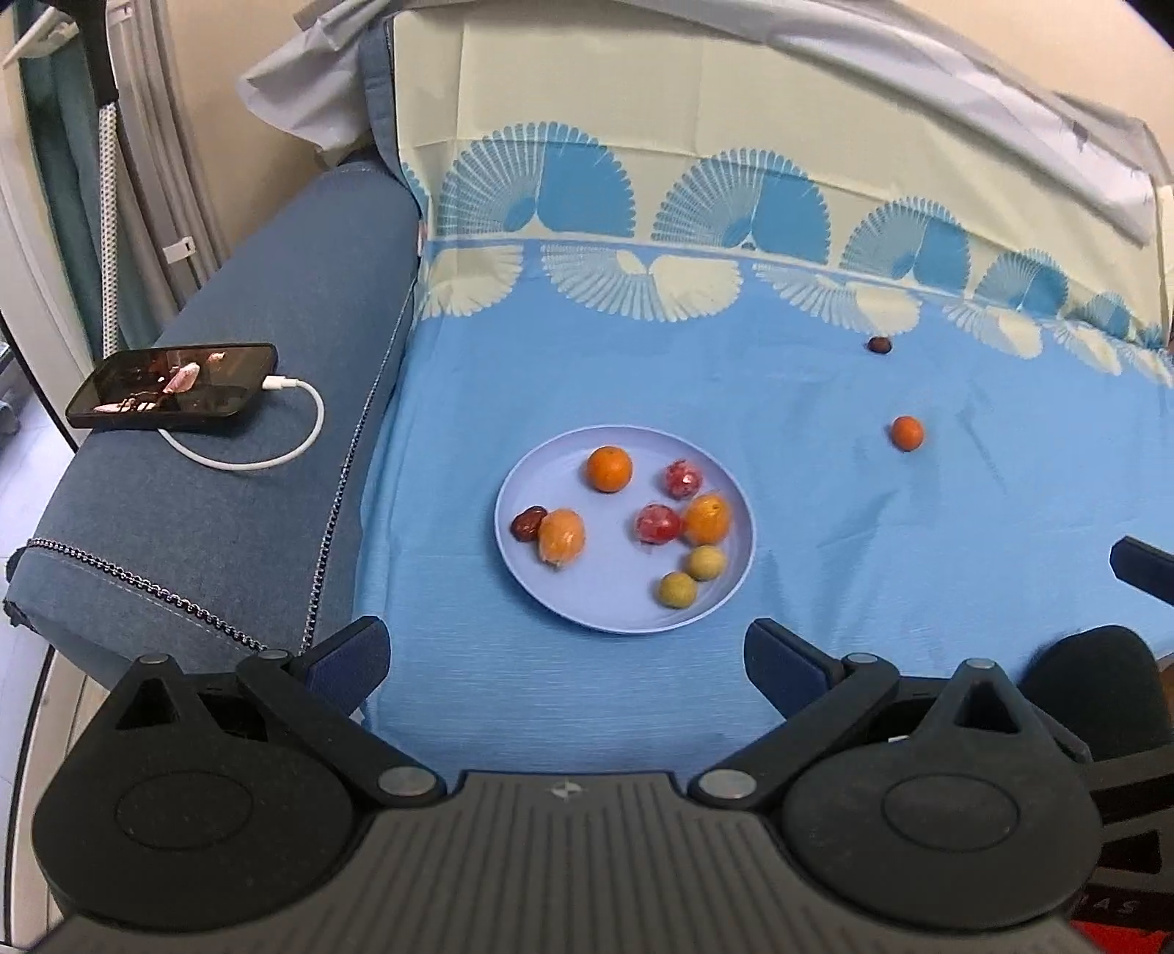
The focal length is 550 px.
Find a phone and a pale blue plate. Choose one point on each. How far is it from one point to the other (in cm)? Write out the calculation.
Phone: at (169, 389), depth ≈ 27.9 cm
Pale blue plate: at (605, 591), depth ≈ 39.1 cm
Offset across the image ≈ 31.7 cm
Depth offset = 39.1 − 27.9 = 11.2 cm
Distance = √(offset across the image² + depth offset²) = √(31.7² + 11.2²) = 33.6 cm
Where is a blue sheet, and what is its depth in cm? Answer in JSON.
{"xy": [972, 544], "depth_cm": 41.3}
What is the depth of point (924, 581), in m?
0.388
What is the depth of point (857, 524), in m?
0.432
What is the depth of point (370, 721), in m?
0.314
